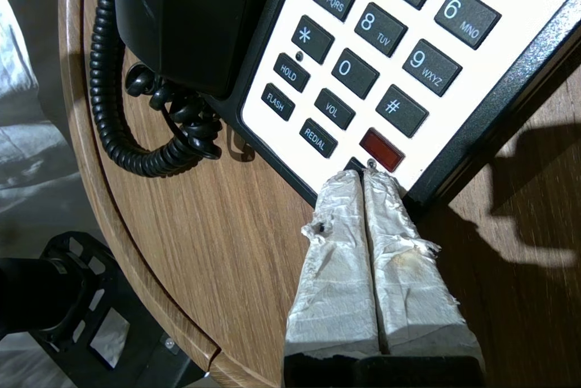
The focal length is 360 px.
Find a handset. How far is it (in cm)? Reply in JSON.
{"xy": [187, 39], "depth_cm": 12.1}
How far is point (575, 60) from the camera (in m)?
0.119
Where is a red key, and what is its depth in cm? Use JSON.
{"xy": [381, 149], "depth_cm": 11.8}
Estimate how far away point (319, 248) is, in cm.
9.0
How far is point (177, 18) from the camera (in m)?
0.115
